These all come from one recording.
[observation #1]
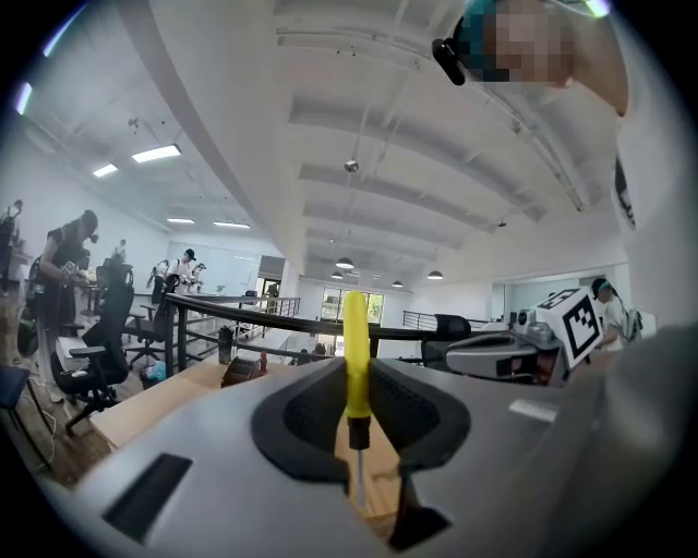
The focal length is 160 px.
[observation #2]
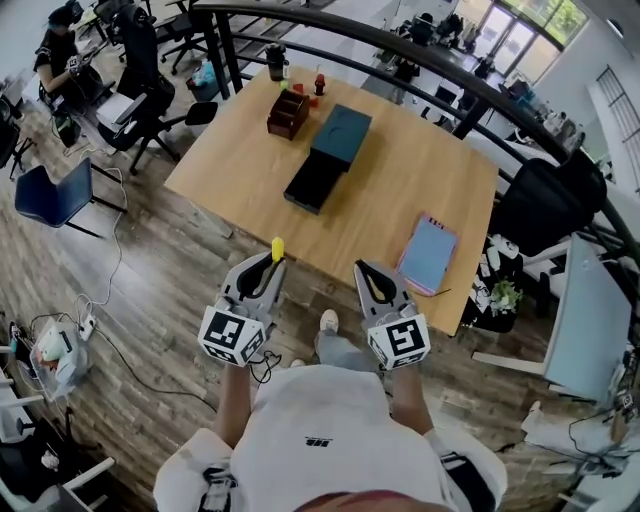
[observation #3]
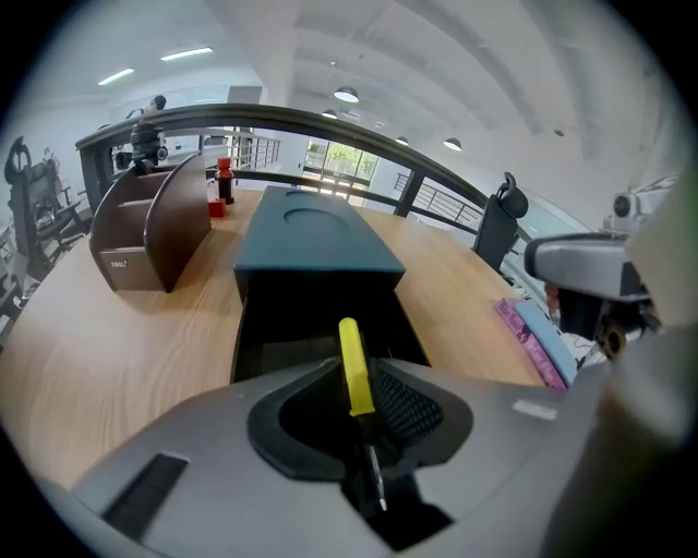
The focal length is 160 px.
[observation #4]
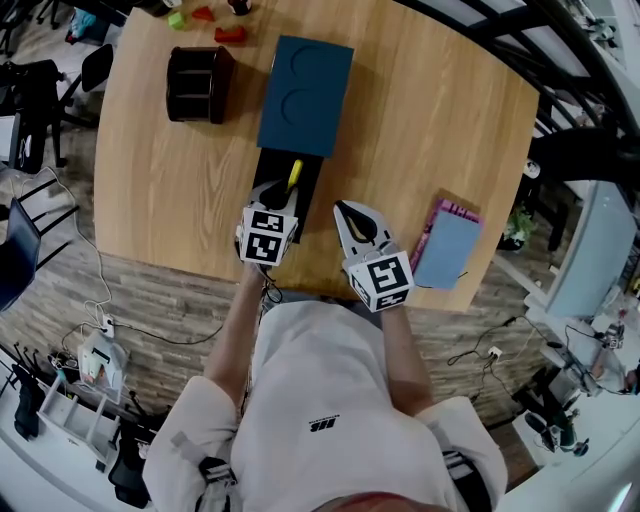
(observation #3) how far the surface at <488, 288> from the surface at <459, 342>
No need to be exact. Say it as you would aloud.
one foot
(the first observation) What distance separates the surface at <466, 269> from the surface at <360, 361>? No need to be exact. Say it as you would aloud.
twenty-one feet
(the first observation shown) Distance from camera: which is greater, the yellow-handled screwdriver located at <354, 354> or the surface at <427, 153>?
the surface at <427, 153>
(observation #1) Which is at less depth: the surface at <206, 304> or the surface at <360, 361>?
the surface at <360, 361>
